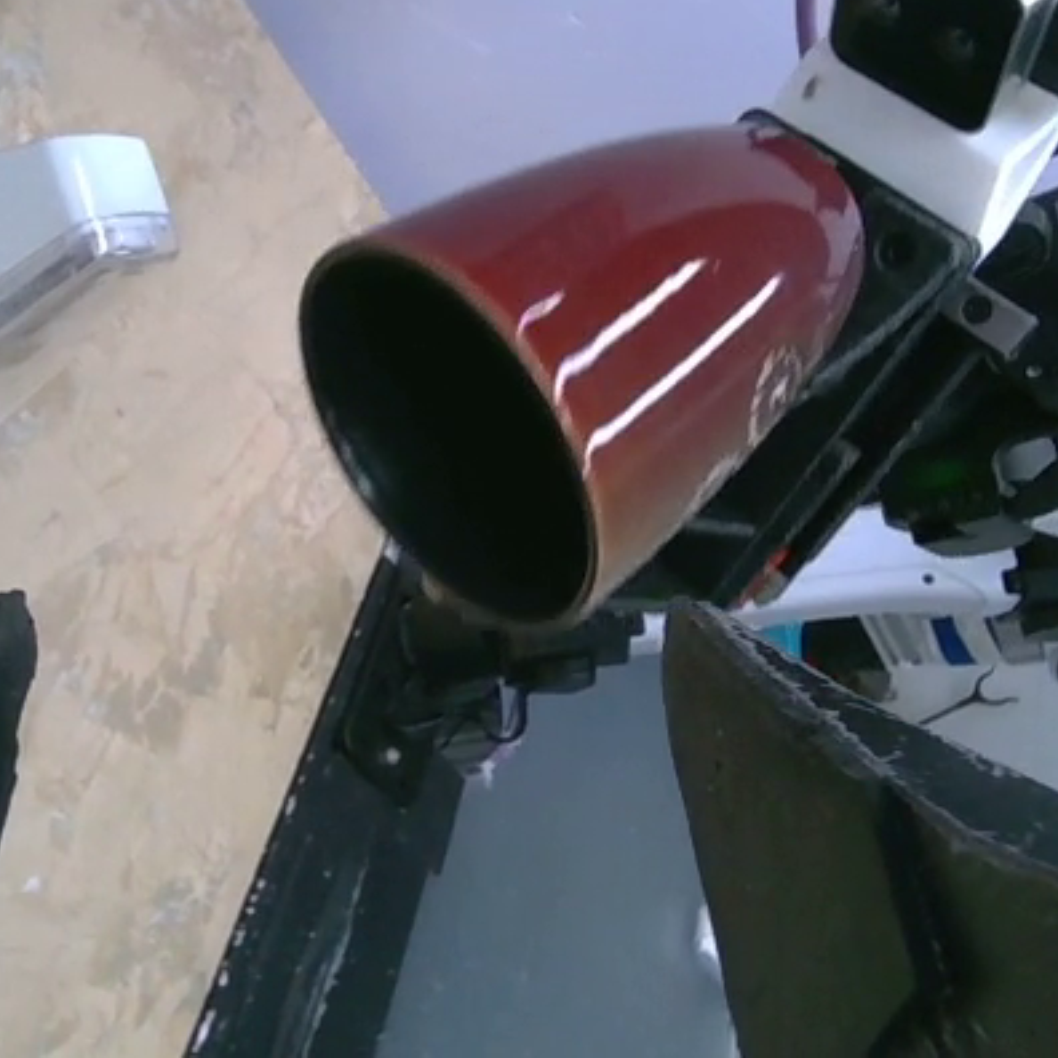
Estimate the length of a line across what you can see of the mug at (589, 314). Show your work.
Real span ≈ 5.8 cm
Endpoints: (532, 170), (675, 533)
Span in the image = √((675 - 532)² + (533 - 170)²) = 390 px
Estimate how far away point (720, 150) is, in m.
0.19
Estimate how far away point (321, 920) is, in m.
0.57
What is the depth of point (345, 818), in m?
0.61
